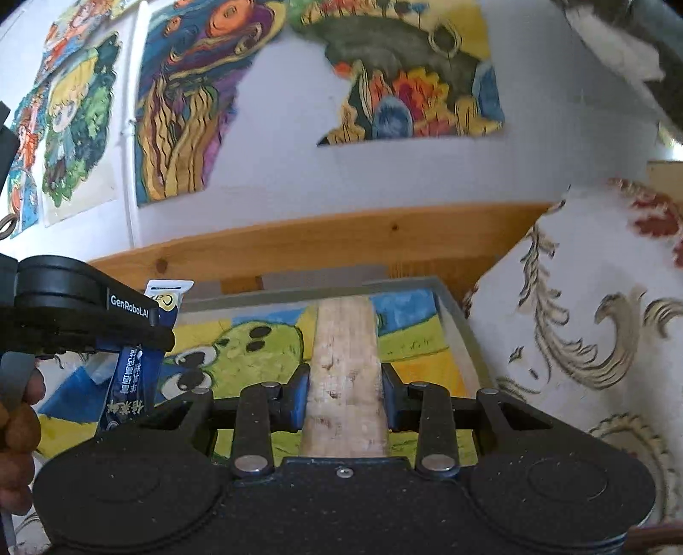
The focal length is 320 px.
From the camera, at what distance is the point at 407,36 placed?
0.31 meters

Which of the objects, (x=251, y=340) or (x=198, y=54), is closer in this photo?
(x=251, y=340)

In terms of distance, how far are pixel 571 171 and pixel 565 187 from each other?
26 millimetres

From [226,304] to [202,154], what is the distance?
8.49 inches

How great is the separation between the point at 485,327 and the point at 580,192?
0.482 ft

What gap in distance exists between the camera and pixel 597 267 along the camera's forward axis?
16.0 cm

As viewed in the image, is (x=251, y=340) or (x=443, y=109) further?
(x=443, y=109)

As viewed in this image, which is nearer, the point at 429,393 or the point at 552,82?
the point at 429,393

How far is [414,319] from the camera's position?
0.30 metres

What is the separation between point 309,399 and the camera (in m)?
0.12

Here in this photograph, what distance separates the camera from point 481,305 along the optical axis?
0.24 m

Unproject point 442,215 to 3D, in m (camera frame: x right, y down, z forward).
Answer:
(0.098, -0.080, 0.306)

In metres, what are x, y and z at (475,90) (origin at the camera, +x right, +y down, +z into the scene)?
(0.166, -0.260, 0.324)

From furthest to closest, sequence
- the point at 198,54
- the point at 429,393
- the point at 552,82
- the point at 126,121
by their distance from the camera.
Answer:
1. the point at 126,121
2. the point at 198,54
3. the point at 552,82
4. the point at 429,393

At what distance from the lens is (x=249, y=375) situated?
0.26m

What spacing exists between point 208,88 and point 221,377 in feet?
1.26

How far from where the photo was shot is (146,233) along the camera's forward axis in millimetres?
416

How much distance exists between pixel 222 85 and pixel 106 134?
0.784ft

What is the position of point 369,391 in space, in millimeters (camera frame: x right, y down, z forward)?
(10, 38, 121)

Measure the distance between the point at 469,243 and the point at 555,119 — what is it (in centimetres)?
24.3

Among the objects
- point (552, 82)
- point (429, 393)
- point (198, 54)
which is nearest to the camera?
point (429, 393)

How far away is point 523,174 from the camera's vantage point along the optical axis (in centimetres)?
34.6

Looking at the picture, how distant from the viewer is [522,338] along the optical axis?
0.19m
